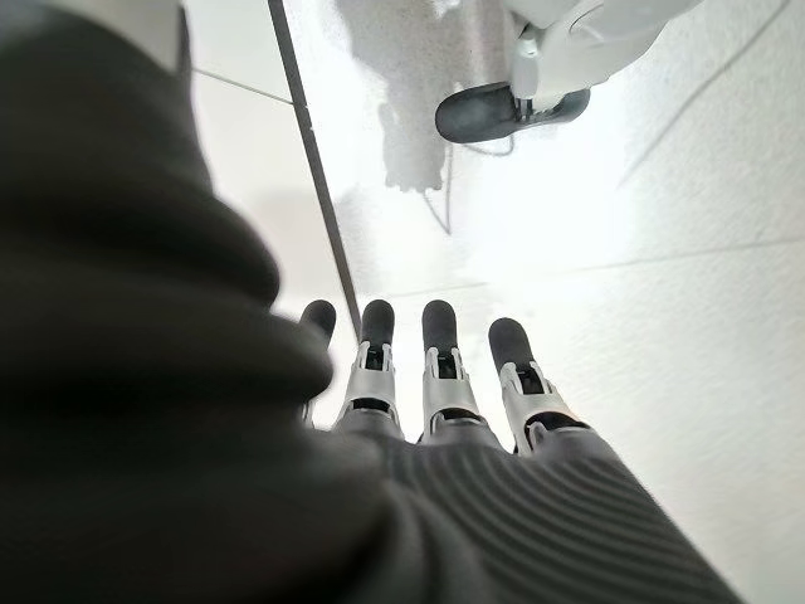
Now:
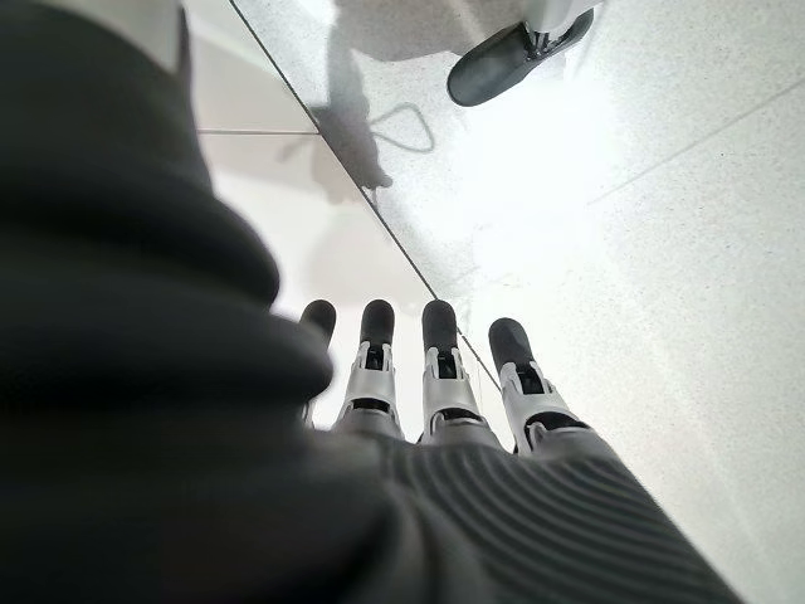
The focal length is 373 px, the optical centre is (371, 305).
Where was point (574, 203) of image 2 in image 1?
[507, 272]
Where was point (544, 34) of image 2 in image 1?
[525, 101]
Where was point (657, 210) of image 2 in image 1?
[576, 309]
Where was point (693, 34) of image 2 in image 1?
[669, 160]
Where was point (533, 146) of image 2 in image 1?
[491, 204]
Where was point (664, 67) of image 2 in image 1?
[631, 180]
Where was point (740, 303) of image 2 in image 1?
[617, 423]
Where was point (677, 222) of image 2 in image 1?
[589, 327]
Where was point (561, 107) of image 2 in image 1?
[528, 178]
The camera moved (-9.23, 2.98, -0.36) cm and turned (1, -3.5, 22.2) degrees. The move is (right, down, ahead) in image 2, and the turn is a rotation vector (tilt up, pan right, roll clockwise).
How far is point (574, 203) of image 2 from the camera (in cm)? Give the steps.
Match in image 1: (507, 272)
Lens distortion: small
Without the rotation = (507, 272) rotated by (-1, 3.5, -22.2) degrees = (510, 223)
Parallax in x = 510 - 574 = -64 px
Pixels from centre = 510 - 371 = 139 px
Depth = (focal length * move right - pixels from centre * move ahead) / parallax = (373 * (-9.23) - 139 * (-0.36)) / (-64) = (-3442.79 - (-50.04)) / (-64) = -3392.75 / (-64) = 53.0 cm
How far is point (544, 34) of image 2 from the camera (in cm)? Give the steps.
Match in image 1: (525, 101)
Lens distortion: small
Without the rotation = (525, 101) rotated by (-1, 3.5, -22.2) degrees = (461, 58)
Parallax in x = 461 - 544 = -83 px
Pixels from centre = 461 - 371 = 90 px
Depth = (focal length * move right - pixels from centre * move ahead) / parallax = (373 * (-9.23) - 90 * (-0.36)) / (-83) = (-3442.79 - (-32.4)) / (-83) = -3410.39 / (-83) = 41.1 cm
